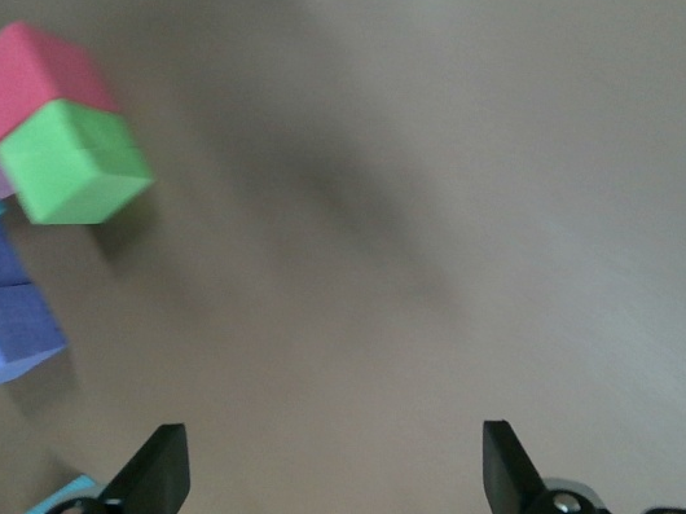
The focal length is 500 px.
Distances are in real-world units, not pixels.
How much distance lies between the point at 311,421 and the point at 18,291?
24.5cm

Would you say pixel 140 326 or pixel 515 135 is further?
pixel 140 326

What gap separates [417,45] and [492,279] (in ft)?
0.534

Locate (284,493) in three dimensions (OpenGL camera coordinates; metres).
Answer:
(-0.043, -0.174, -0.373)

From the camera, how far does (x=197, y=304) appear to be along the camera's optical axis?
38.1cm

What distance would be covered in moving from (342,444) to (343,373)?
0.170ft

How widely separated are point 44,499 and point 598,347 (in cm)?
44.6

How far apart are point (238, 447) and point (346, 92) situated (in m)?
0.270

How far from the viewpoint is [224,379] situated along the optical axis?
37.9cm

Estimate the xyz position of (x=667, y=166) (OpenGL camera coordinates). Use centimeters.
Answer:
(19.9, 5.6, -29.4)

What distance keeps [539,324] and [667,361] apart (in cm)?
8.0

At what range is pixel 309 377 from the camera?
0.362m

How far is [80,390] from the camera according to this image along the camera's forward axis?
0.412 metres

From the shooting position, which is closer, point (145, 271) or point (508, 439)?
point (508, 439)

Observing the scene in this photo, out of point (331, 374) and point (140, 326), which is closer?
point (331, 374)

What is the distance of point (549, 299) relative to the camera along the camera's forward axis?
317 mm

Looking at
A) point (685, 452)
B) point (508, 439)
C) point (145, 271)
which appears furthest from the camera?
point (145, 271)

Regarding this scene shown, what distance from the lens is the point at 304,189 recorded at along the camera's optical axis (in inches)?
13.93

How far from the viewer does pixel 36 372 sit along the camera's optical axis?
42.1 cm

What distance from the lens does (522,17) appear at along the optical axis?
12.19 inches

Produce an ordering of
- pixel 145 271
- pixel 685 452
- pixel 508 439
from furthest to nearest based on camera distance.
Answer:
1. pixel 145 271
2. pixel 685 452
3. pixel 508 439

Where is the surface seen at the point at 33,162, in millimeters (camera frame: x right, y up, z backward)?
(-203, 62, -336)

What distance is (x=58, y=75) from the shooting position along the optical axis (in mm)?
342
